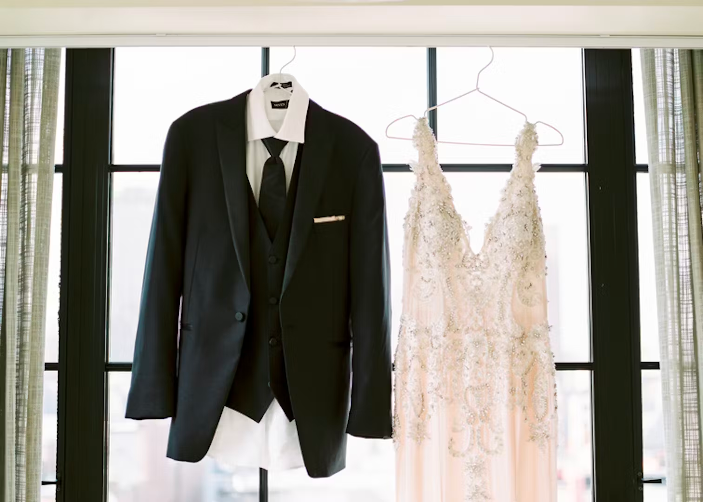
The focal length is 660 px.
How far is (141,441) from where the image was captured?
7.06ft

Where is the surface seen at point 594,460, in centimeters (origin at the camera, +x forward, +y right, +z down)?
(213, 78, 67)

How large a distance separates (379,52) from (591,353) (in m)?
1.21

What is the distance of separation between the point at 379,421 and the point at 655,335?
105 cm

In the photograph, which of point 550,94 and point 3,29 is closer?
point 3,29

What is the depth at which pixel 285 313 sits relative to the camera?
5.67ft

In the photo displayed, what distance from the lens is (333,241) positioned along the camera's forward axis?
1805mm

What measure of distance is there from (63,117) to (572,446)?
1.98 metres

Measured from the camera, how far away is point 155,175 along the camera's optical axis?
219 centimetres

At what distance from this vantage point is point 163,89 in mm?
2223

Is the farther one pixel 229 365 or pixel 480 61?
pixel 480 61

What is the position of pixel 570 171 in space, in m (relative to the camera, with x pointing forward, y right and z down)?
(2.19, 0.72, -0.26)

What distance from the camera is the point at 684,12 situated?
173cm

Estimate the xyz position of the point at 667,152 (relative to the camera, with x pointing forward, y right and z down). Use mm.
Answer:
(2061, 980, -307)

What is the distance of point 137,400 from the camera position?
5.64 ft

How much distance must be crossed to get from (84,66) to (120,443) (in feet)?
4.06

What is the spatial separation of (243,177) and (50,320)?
2.96 ft

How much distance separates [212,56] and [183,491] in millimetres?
1431

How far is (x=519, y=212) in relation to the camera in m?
1.82

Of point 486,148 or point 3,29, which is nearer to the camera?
point 3,29

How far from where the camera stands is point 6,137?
79.8 inches
